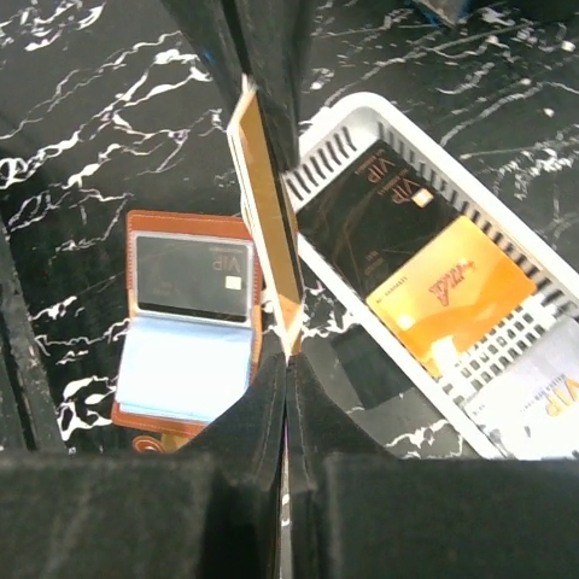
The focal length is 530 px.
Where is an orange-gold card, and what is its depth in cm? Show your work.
Location: (460, 286)
Edges: (415, 255), (485, 333)
Size in the image = √((485 - 415)² + (333 - 255)²) = 105 px
Physical size ≈ 6.6 cm
Distance = focal length × physical size / size in the image = 530 × 6.6 / 105 = 33.3 cm
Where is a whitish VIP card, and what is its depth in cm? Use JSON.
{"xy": [567, 386], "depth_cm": 30.8}
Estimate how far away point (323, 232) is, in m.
0.362
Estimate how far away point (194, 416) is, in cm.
36.1
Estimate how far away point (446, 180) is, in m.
0.324
